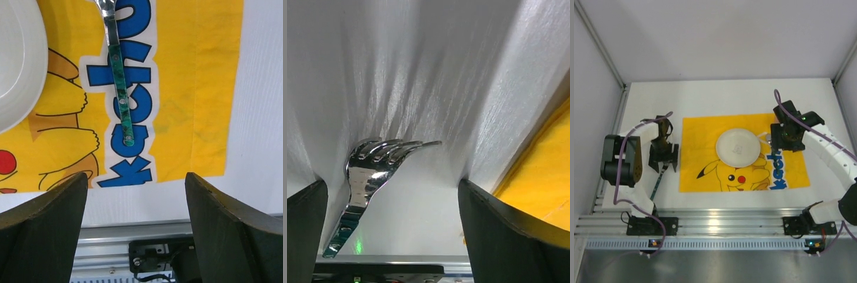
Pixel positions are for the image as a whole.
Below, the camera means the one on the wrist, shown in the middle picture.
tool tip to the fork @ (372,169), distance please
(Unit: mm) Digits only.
24

